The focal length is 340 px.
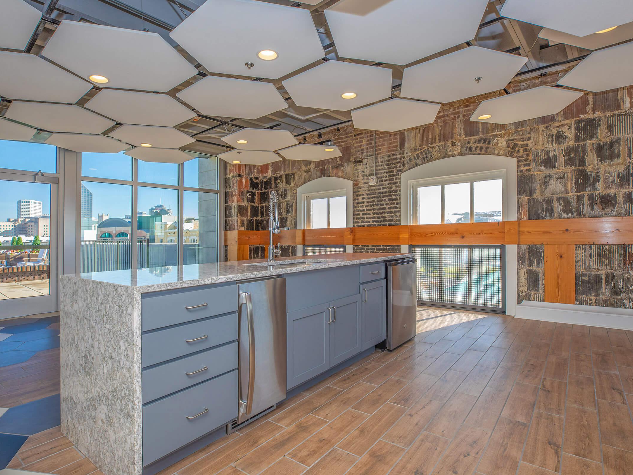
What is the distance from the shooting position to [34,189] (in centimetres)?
550

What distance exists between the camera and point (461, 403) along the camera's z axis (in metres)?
2.19

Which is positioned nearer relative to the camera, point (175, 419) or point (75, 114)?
point (175, 419)

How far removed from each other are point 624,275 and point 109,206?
772cm

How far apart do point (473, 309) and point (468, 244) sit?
3.13 ft

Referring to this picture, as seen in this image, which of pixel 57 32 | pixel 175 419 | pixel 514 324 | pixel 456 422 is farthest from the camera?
pixel 514 324

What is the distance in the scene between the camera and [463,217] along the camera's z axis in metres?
5.09

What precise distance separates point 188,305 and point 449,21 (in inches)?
99.3

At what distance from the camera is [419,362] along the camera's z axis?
292 cm

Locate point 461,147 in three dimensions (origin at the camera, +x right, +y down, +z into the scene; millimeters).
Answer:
(2168, -1338, 5020)

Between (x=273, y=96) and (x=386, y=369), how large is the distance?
9.66ft

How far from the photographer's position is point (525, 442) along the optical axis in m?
1.74

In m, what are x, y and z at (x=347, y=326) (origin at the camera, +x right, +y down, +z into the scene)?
(0.25, 0.70, 2.71)

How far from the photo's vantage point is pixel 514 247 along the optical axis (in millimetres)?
4608

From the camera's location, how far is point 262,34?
257 cm

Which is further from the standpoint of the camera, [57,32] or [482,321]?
[482,321]

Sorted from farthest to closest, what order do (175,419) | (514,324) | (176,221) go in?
(176,221), (514,324), (175,419)

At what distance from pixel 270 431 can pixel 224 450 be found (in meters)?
0.26

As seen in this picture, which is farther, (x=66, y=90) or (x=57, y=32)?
(x=66, y=90)

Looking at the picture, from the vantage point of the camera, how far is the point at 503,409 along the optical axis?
2.09 meters

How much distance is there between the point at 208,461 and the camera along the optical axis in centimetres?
169

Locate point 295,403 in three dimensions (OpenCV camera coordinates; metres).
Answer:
(-0.14, 1.09, 2.26)

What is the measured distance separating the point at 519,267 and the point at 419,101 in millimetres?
2618
